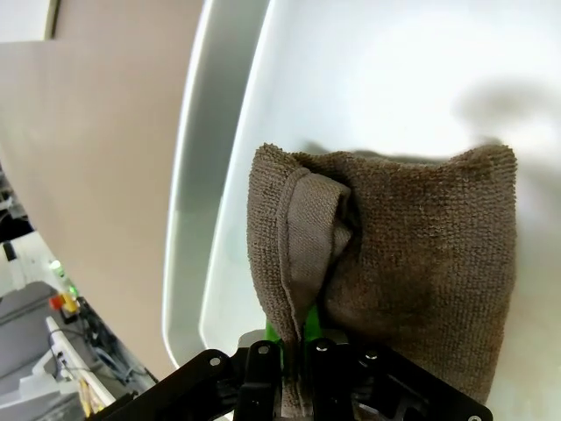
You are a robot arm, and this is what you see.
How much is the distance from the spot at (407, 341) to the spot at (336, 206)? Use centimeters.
5.8 centimetres
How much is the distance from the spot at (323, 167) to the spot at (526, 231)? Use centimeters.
8.0 centimetres
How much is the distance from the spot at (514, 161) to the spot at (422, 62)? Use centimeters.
4.8 centimetres
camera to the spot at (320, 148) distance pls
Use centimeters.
13.3 centimetres
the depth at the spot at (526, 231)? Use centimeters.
9.0 centimetres
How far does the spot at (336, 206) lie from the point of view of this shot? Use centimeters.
10.6 centimetres
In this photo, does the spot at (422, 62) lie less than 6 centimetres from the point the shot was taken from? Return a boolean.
false
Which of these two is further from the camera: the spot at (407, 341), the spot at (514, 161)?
the spot at (407, 341)
